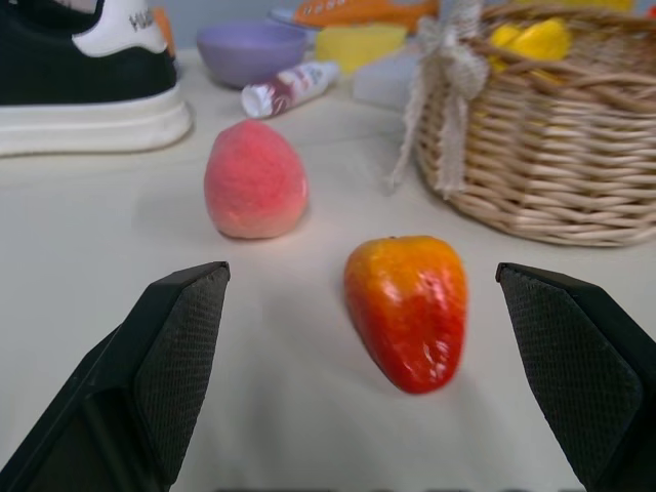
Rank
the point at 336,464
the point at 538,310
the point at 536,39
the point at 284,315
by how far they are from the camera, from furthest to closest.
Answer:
the point at 536,39
the point at 284,315
the point at 336,464
the point at 538,310

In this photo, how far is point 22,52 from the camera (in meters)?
0.30

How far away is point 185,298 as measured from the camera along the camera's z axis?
77mm

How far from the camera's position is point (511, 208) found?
9.61 inches

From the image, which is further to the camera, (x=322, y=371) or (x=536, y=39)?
(x=536, y=39)

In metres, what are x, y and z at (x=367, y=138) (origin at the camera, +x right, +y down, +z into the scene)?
(0.036, -0.100, 0.373)

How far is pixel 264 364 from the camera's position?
17.6 centimetres

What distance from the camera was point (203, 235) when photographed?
0.25m

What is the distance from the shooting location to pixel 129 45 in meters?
0.31

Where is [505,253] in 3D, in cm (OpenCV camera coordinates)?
(10.5, 0.4, 23.9)

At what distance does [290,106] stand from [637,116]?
12.03 inches

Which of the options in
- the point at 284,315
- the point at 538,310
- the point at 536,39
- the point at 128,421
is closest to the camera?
the point at 128,421

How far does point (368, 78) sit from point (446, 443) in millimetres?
384

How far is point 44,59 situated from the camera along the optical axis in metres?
0.30

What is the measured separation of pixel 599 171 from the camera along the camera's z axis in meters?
0.21

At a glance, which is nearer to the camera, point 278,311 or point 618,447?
point 618,447

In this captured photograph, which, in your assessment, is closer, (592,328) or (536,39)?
(592,328)

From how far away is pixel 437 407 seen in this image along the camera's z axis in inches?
6.30

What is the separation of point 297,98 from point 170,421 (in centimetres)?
39.9

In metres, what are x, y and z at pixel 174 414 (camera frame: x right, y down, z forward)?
(-0.027, 0.029, 0.071)

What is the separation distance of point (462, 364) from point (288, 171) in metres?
0.14

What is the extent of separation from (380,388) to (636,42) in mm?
336
